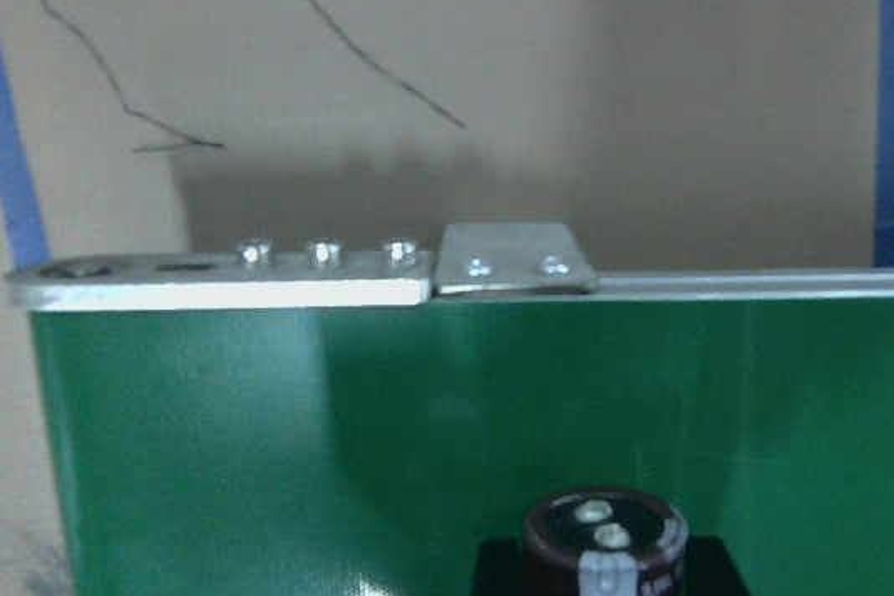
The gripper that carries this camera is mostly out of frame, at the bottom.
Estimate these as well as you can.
fingers-to-capacitor at (590,546) vertical offset, gripper frame: up 0.019 m
sensor-to-capacitor at (590,546) distance: 0.134 m
